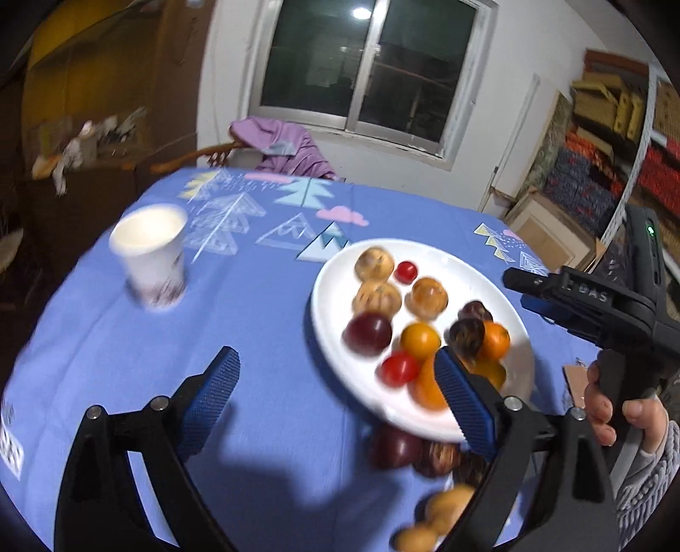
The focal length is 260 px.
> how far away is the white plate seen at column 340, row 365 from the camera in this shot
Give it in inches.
7.2 in
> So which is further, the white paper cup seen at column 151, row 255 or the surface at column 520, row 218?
The surface at column 520, row 218
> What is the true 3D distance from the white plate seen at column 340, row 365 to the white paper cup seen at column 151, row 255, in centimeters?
17.3 cm
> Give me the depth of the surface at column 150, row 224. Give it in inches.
8.0 in
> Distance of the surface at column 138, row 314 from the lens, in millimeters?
205 mm
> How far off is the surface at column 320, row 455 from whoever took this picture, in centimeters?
15.9 cm
